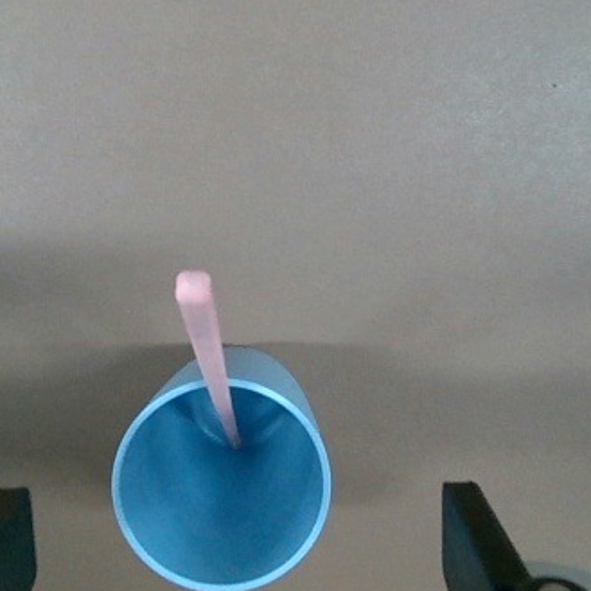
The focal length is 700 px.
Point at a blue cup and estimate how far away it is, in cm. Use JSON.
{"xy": [221, 518], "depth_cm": 29.7}
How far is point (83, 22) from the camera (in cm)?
33.0
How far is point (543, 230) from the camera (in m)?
0.341
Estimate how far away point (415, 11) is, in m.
0.330
